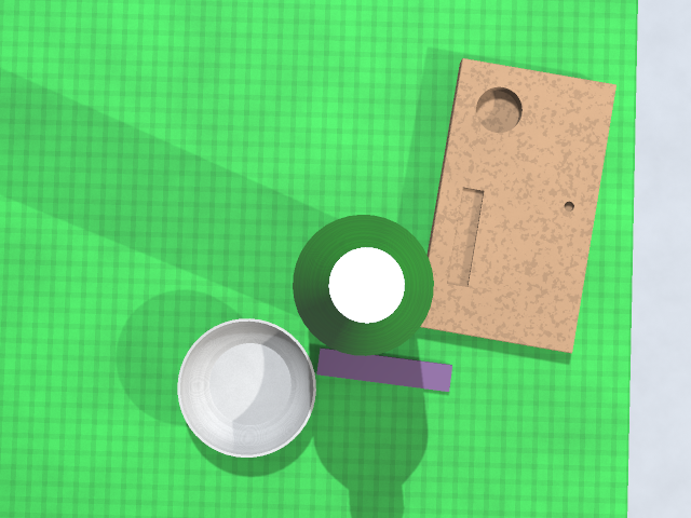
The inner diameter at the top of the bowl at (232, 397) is 3.2 in.
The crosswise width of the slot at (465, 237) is 0.5 in.
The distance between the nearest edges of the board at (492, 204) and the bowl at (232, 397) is 2.7 in.
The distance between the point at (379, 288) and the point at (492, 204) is 8.6 in.
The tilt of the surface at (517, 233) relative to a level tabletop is 0°.
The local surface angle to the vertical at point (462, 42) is 90°.
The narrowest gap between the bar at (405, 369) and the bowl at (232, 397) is 0.5 in.
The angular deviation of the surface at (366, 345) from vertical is 26°.
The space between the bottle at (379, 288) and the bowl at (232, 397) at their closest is 0.7 in.
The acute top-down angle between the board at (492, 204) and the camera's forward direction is 7°.
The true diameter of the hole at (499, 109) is 1.1 in.
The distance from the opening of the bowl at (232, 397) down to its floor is 0.8 in.
